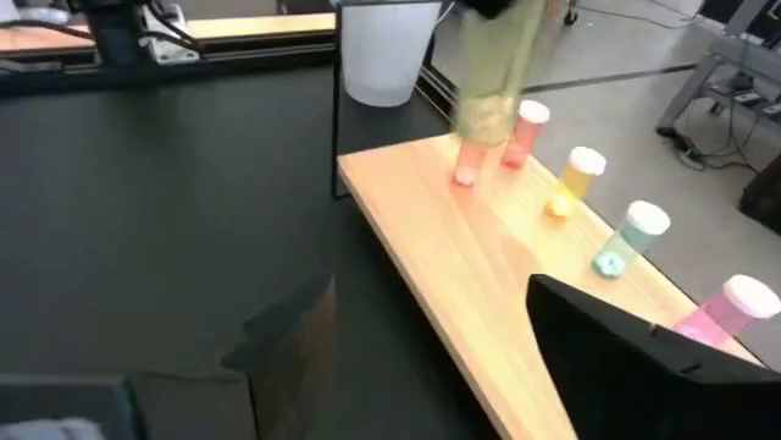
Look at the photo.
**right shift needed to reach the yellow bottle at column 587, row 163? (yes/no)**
Yes

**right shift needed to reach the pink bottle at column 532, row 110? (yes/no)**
Yes

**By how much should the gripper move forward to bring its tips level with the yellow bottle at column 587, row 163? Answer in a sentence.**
In the gripper's forward direction, the gap from the tips to the yellow bottle at column 587, row 163 measures 218 millimetres.

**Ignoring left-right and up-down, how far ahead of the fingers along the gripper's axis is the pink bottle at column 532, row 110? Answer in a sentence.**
The approach-axis offset between the TCP and the pink bottle at column 532, row 110 is 283 millimetres.

